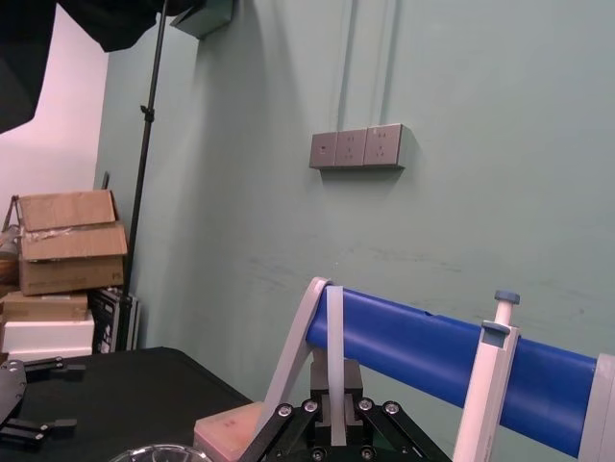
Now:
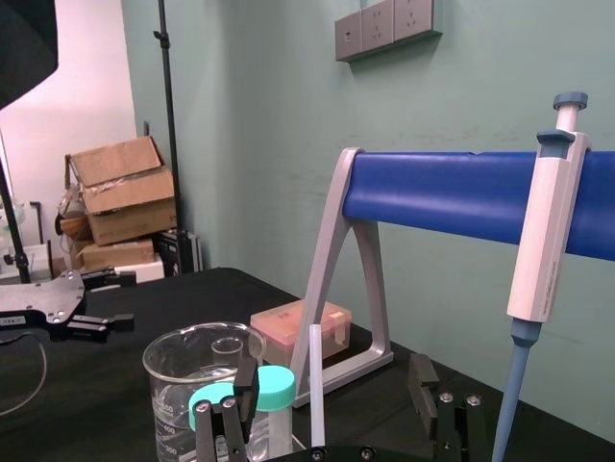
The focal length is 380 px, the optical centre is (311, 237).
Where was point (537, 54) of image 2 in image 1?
[480, 205]
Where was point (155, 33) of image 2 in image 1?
[142, 107]
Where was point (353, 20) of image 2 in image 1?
[329, 138]
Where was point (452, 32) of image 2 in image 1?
[413, 168]
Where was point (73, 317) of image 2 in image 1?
[8, 420]
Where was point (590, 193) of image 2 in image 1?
[520, 376]
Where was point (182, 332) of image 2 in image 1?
[132, 453]
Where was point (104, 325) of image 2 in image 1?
[42, 432]
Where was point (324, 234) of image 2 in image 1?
[286, 356]
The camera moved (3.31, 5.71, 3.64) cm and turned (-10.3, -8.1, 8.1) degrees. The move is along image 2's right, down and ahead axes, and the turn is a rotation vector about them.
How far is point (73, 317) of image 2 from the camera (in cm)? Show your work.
Match in image 1: (8, 420)
Lens distortion: small
Corrected for the turn = (8, 420) rotated by (10.3, 8.1, -8.1) degrees = (123, 361)
Parallax in x = 123 - 73 = 50 px
Pixels from centre = 123 - 311 = -188 px
Depth = (focal length × move right - pixels from centre × move ahead) / parallax = (380 × 3.31 - (-188) × 3.64) / 50 = (1257.8 - (-684.32)) / 50 = 1942.12 / 50 = 38.8 cm
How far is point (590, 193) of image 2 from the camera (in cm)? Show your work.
Match in image 1: (520, 376)
Lens distortion: small
Corrected for the turn = (520, 376) rotated by (10.3, 8.1, -8.1) degrees = (599, 276)
Parallax in y = 276 - 193 = 83 px
Pixels from centre = 276 - 237 = 39 px
Depth = (focal length × move down - pixels from centre × move ahead) / parallax = (380 × 5.71 - 39 × 3.64) / 83 = (2169.8 - 141.96) / 83 = 2027.84 / 83 = 24.4 cm
